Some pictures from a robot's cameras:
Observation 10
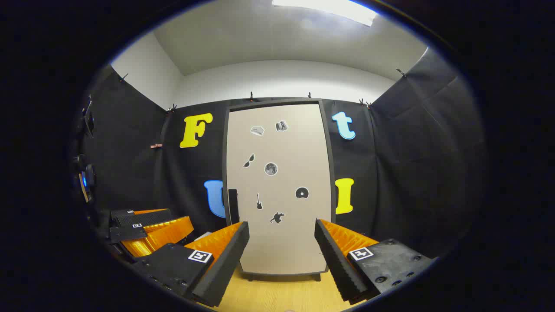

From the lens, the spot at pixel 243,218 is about 16.8 inches away.
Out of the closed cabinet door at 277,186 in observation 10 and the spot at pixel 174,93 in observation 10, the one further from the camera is the spot at pixel 174,93 in observation 10.
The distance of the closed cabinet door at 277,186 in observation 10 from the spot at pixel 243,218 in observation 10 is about 7.0 inches.
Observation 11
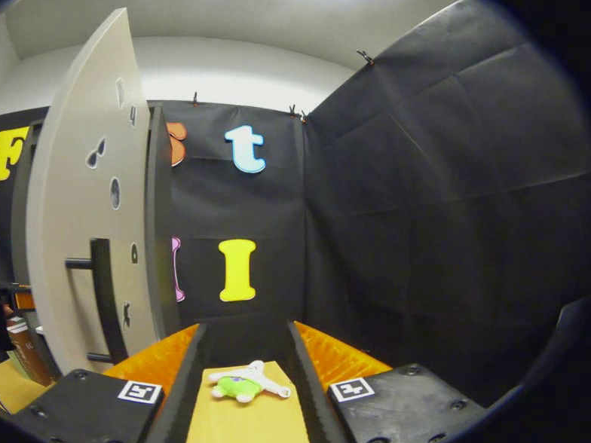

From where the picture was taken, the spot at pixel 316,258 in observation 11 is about 43.0 inches away.
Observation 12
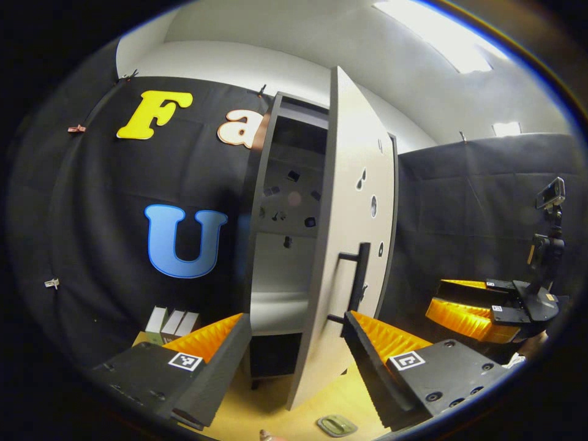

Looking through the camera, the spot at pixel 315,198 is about 29.6 inches away.
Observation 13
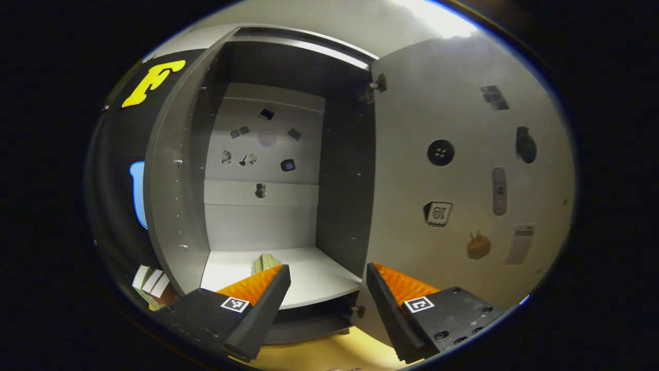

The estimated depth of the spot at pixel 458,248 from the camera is 5.7 inches.
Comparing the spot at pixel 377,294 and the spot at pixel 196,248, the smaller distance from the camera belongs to the spot at pixel 377,294.
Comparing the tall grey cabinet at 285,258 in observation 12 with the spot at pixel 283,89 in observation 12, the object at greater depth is the spot at pixel 283,89 in observation 12.
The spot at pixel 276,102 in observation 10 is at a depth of 20.2 inches.
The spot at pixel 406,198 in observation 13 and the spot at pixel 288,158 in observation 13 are 15.0 inches apart.
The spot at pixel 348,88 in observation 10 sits 57.6 inches from the camera.
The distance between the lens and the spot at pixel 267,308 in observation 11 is 40.7 inches.
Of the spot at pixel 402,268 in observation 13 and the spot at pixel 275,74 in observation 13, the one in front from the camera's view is the spot at pixel 402,268 in observation 13.
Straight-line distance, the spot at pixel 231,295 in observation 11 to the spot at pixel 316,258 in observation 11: 16.5 inches.
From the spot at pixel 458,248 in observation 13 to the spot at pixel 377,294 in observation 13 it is 5.3 inches.
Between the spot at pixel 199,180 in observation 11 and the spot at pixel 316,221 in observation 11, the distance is 21.7 inches.
